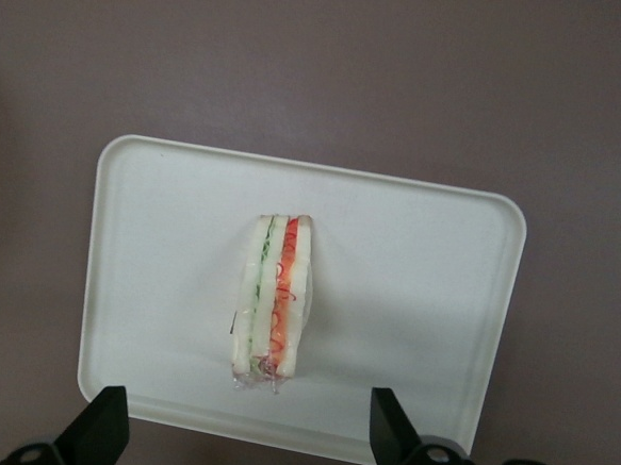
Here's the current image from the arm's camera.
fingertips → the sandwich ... 5.7 inches
